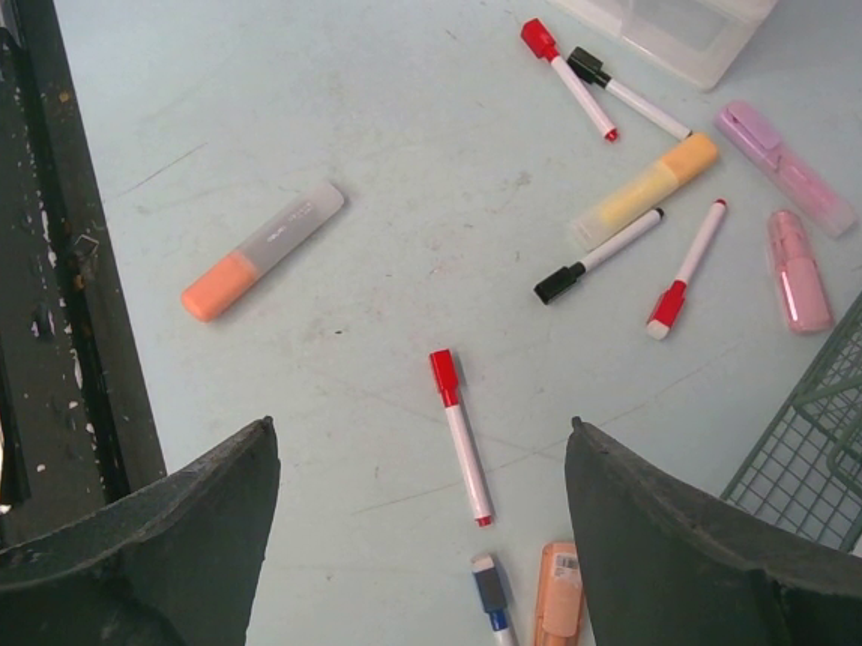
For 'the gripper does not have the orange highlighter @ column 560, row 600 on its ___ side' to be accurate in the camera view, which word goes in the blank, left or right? left
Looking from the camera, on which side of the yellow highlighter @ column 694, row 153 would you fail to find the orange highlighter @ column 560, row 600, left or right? right
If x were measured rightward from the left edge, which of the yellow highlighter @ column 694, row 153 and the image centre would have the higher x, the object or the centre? the object
